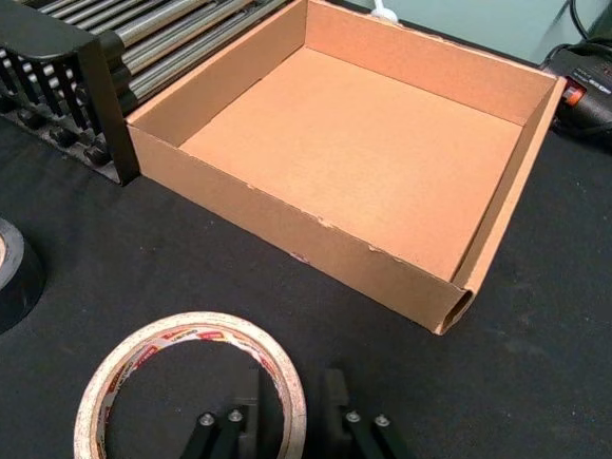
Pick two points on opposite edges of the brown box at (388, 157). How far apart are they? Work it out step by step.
Actual span ~ 19.7 cm
Opposite edges: (193, 72), (511, 211)
Apparent span = sqrt((511 - 193)**2 + (211 - 72)**2) = 347 px
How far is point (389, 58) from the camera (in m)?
0.318
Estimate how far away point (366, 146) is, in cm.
27.8
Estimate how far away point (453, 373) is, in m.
0.190
